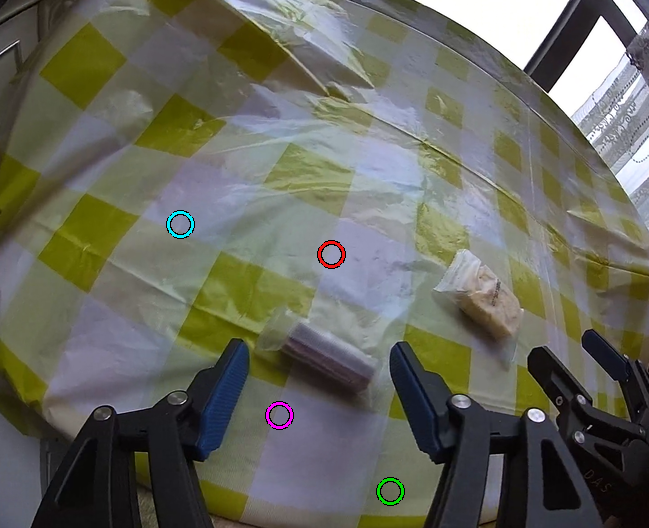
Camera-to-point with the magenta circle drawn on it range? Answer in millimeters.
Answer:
Approx. 112 millimetres
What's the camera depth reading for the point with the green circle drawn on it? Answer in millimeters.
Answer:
Approx. 104 millimetres
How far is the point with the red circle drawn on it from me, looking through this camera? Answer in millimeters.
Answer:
Approx. 165 millimetres
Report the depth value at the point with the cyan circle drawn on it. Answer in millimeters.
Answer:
Approx. 143 millimetres
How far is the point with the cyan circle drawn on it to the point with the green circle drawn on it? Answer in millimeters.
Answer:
Approx. 186 millimetres
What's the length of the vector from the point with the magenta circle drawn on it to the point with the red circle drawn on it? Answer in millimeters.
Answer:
Approx. 95 millimetres
